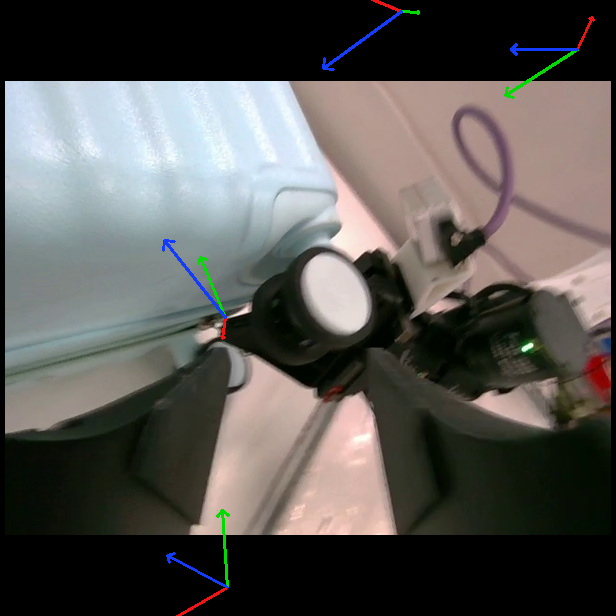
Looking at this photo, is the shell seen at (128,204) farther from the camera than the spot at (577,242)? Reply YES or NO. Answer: NO
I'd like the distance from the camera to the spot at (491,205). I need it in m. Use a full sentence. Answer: From the viewpoint of this photo, the spot at (491,205) is 0.676 m away.
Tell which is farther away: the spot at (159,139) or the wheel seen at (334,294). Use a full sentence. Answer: In this photo, of the spot at (159,139) and the wheel seen at (334,294), the more distant one is the wheel seen at (334,294).
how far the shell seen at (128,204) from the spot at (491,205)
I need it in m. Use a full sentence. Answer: The distance of the shell seen at (128,204) from the spot at (491,205) is about 0.690 m.
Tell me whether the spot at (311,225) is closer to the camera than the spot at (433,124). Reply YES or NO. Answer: YES
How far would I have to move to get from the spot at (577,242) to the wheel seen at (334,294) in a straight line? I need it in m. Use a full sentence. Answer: The spot at (577,242) and the wheel seen at (334,294) sit about 0.647 m from each other.
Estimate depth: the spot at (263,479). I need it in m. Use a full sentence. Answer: The spot at (263,479) has a depth from the camera of 0.375 m.
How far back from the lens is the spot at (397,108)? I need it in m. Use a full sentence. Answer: Along the camera's viewing axis, the spot at (397,108) is 0.655 m out.
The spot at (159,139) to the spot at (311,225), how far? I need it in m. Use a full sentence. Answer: Measured point to point, the spot at (159,139) and the spot at (311,225) are 0.087 m apart.
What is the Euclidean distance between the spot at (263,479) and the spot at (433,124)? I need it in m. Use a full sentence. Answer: A straight line from the spot at (263,479) to the spot at (433,124) would be 0.625 m long.
